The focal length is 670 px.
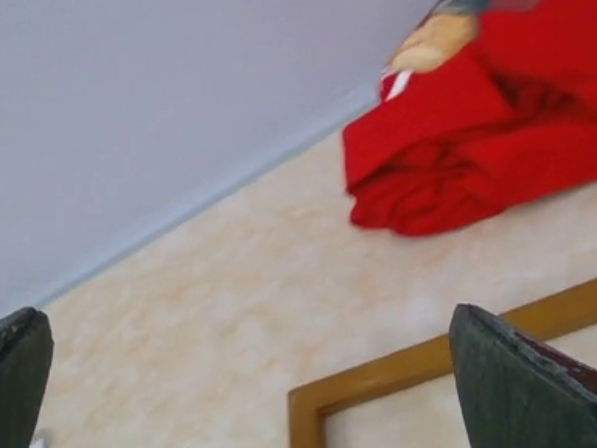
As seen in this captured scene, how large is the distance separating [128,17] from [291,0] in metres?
0.132

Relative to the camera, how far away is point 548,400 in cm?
10.0

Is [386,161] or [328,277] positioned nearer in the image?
[386,161]

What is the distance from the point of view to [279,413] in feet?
1.492

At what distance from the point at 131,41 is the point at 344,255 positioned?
0.248 m

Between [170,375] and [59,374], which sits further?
[59,374]

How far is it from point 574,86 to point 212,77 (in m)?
0.302

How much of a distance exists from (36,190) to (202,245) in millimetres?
173

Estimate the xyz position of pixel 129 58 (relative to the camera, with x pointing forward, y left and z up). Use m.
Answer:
(0.558, 0.142, 0.139)

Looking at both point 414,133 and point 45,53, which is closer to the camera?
point 414,133

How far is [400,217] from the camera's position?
0.463 m

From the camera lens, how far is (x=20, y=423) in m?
0.125

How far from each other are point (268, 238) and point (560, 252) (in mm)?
242

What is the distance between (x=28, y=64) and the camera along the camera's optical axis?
1.804ft

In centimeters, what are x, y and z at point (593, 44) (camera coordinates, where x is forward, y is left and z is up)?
(39.6, -17.0, 10.4)

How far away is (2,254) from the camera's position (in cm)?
68.3

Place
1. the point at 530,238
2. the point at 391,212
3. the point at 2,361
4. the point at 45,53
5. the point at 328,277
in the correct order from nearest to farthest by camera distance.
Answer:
the point at 2,361 < the point at 530,238 < the point at 391,212 < the point at 328,277 < the point at 45,53

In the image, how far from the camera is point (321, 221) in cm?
54.6

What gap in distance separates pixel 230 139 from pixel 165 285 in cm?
14.8

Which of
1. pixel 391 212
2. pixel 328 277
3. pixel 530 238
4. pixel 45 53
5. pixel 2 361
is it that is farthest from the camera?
pixel 45 53

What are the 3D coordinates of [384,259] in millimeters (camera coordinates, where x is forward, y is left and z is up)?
(485, -61, -25)

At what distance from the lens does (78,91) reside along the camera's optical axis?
57.2 centimetres

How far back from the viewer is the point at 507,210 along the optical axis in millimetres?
450
